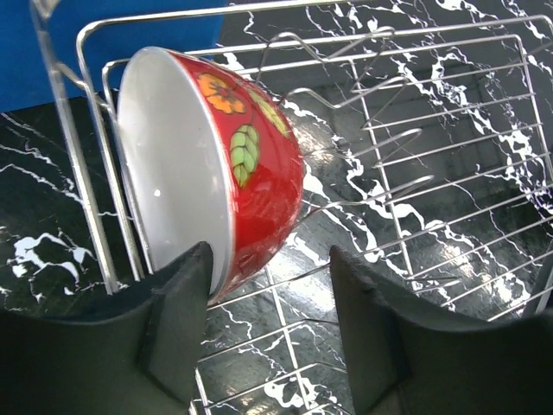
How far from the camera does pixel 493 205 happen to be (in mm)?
329

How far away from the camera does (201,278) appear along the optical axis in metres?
0.122

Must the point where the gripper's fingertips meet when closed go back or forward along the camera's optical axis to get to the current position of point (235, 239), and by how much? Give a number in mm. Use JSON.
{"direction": "back", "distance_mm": 32}

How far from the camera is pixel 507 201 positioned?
33.4 cm

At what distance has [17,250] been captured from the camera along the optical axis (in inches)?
8.13

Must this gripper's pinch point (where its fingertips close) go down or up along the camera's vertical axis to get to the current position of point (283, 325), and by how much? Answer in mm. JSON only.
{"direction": "down", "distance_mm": 67}

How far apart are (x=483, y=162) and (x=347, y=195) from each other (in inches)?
6.18

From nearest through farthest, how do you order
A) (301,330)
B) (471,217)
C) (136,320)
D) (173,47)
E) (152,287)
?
1. (136,320)
2. (152,287)
3. (173,47)
4. (301,330)
5. (471,217)

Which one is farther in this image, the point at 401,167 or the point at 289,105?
the point at 401,167

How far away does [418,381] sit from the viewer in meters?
0.063

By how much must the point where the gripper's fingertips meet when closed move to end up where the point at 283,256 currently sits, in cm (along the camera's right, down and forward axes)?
(0.7, 1.6, 10.9)

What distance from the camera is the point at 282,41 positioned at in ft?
0.893

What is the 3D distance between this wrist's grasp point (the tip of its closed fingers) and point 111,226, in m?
0.133

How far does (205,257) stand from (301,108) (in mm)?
182

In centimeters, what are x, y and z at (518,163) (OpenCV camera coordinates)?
(24.8, -4.8, 34.3)

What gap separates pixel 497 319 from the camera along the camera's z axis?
32.0 cm

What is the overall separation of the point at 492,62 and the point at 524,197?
0.143 metres

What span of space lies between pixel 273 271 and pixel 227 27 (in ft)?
0.628

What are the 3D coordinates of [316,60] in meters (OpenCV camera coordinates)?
(0.032, -0.126, 0.280)

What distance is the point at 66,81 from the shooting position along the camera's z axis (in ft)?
0.666

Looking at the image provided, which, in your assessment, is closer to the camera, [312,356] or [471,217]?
[312,356]

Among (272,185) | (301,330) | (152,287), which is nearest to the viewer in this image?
(152,287)

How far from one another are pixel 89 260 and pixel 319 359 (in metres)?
0.181

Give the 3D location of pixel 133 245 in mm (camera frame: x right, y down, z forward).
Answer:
(-97, 24, 226)

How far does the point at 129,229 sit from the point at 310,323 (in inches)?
5.92

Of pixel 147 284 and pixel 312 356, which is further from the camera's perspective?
pixel 312 356

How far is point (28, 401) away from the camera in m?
0.042
